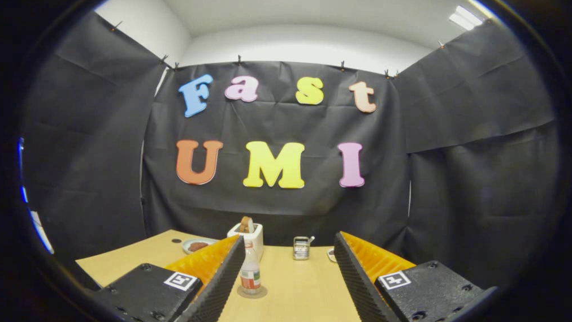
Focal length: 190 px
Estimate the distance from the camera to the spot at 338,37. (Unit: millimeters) About 1505 millimeters from the camera.
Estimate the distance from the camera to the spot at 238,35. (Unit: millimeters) About 1587 millimeters from the camera.
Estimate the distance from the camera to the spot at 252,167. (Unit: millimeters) About 1050 millimeters from the camera.
